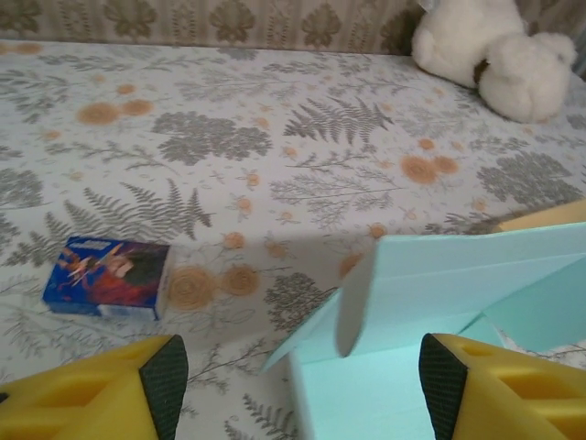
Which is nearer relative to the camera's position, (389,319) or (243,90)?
(389,319)

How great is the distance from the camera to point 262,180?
14.45 inches

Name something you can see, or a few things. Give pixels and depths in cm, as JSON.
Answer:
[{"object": "paper box", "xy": [476, 275], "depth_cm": 16.2}]

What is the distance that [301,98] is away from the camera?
473mm

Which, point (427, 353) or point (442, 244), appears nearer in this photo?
point (427, 353)

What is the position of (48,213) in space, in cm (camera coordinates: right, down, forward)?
(-21.0, -0.6, 30.1)

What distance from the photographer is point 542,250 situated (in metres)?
0.152

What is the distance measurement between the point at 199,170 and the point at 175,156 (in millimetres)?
31

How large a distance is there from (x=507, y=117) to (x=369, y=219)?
13.37 inches

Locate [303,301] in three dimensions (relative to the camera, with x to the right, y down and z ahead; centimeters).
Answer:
(0.6, 6.5, 29.1)

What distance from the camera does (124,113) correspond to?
396 mm

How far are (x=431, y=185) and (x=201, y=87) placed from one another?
30.6 centimetres

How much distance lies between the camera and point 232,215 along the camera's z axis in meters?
0.332

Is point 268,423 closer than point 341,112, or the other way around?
point 268,423

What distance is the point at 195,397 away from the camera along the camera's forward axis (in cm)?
23.4

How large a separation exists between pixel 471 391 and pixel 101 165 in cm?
36.4

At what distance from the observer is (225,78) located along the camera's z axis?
0.471 m

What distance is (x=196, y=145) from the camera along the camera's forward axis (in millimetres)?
383
